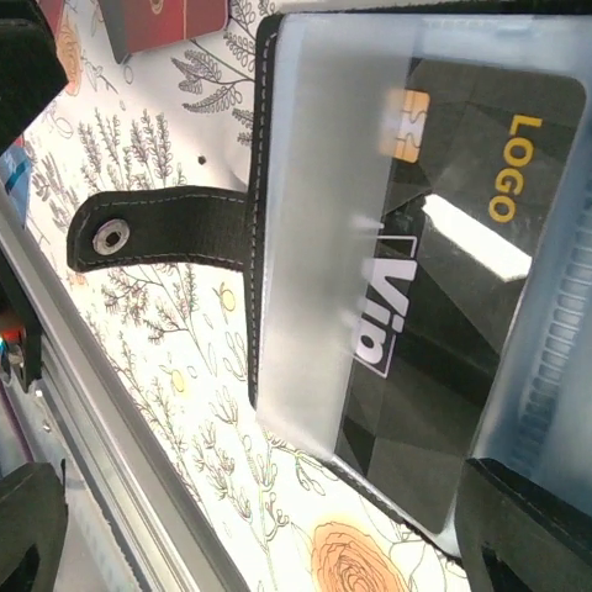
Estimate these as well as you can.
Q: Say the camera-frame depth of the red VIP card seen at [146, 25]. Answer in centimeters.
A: ~16.1 cm
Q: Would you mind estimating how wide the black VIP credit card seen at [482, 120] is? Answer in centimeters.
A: ~2.6 cm
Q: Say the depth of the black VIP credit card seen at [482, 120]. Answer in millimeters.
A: ~77 mm
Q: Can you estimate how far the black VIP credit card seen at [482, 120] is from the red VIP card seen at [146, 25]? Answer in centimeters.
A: ~12.2 cm
